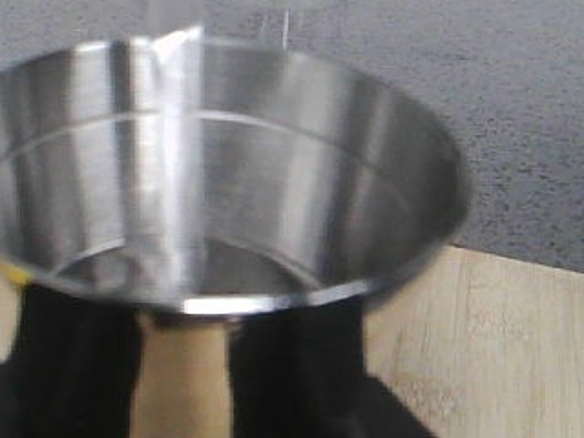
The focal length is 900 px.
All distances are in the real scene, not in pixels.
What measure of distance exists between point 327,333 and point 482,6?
0.61 metres

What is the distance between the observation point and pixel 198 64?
0.09 m

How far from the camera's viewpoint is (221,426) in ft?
0.22

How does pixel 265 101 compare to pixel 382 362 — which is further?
pixel 382 362

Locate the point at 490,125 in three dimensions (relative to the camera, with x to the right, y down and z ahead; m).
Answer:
(0.104, -0.051, 0.492)

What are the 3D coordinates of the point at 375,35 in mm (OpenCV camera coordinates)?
(54, -118, 581)

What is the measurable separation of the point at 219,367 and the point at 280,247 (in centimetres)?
3.9

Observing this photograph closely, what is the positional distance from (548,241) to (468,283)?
76mm

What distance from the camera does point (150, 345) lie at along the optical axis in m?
0.06

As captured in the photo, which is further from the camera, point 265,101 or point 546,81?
point 546,81

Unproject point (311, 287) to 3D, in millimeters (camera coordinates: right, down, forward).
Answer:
(2, 7, 94)

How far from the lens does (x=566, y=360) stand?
32.0cm

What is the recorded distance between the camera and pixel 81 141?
9.3 centimetres

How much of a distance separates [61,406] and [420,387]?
0.24m

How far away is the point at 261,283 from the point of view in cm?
9.9

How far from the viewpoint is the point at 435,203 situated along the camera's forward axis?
80 mm

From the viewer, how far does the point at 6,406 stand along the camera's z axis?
0.280 ft

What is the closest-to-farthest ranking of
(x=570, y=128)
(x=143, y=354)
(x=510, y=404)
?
(x=143, y=354) → (x=510, y=404) → (x=570, y=128)

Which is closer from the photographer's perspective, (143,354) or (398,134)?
(143,354)

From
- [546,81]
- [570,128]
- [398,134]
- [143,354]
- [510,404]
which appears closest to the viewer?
[143,354]

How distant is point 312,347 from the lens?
64 mm

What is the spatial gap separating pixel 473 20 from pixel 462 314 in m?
0.33

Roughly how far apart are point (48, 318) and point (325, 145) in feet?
0.13
